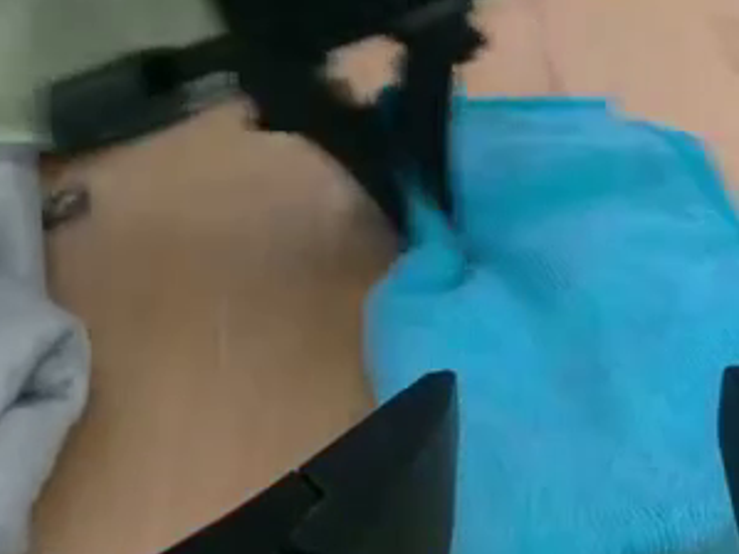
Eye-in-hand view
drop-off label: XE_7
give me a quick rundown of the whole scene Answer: A black gripper at the top is pinching a bright blue cloth spread over a tan surface. Grey fabric sits at the left edge, with something pale green above it. Dark gripper fingers also show at the bottom and right edges, and the image is a bit blurry.
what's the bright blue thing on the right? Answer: a piece of cloth, like a towel
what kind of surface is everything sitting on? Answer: a light brown, wood-like surface
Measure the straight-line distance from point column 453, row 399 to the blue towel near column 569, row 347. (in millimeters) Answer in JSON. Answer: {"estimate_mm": 146}
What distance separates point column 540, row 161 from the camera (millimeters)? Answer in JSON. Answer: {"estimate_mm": 287}
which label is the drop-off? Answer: XE_7
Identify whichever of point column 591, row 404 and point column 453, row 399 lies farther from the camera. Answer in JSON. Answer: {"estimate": "point column 591, row 404"}
